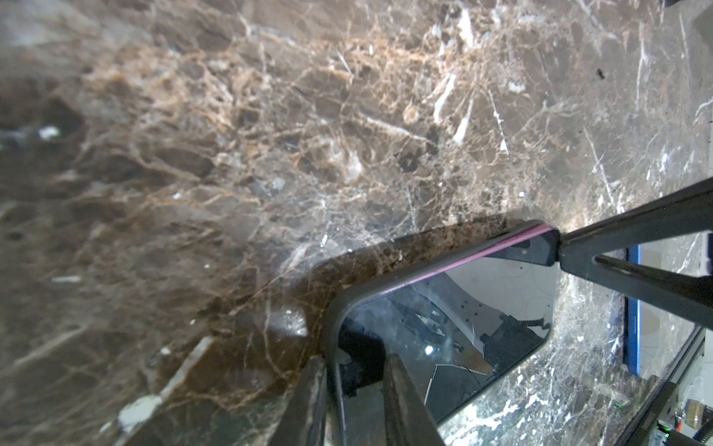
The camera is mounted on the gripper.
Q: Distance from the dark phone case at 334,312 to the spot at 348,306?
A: 0.5 centimetres
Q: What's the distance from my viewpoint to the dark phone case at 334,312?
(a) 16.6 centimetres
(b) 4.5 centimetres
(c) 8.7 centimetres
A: c
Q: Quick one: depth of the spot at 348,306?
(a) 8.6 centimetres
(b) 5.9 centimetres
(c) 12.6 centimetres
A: a
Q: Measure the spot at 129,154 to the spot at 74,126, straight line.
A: 1.1 centimetres
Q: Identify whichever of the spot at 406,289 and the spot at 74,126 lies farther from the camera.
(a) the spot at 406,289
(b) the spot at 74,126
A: a
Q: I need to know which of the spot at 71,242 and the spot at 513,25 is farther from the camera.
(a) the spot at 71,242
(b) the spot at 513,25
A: b
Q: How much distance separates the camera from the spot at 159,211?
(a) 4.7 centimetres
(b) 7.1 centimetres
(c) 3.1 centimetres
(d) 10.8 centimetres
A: b
